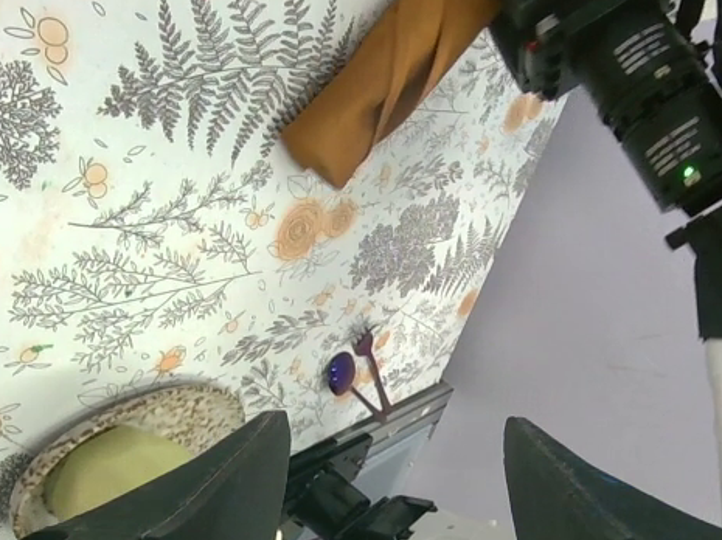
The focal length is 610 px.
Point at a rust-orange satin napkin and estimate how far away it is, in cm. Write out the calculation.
Position in the image: (440, 11)
Opposite edges: (361, 43), (423, 97)
Apparent span = sqrt((423 - 361)^2 + (97 - 43)^2) = 82 px
True span: about 4.9 cm
Distance = focal length * true span / apparent span = 610 * 4.9 / 82 = 36.5 cm
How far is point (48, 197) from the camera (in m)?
0.257
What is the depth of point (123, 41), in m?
0.247
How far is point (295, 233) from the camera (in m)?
0.404
